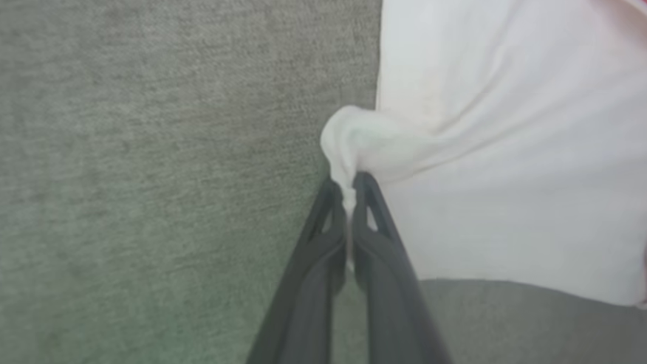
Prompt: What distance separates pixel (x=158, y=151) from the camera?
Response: 9.8 centimetres.

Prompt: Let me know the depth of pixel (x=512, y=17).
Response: 10.1 centimetres.

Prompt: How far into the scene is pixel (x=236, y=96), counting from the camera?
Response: 9.8 centimetres.

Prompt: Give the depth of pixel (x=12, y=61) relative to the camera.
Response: 9.3 centimetres.

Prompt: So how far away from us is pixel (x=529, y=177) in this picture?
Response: 10.5 centimetres.

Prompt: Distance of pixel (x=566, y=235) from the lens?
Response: 11.2 centimetres.

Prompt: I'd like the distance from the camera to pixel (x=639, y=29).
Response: 10.3 centimetres.

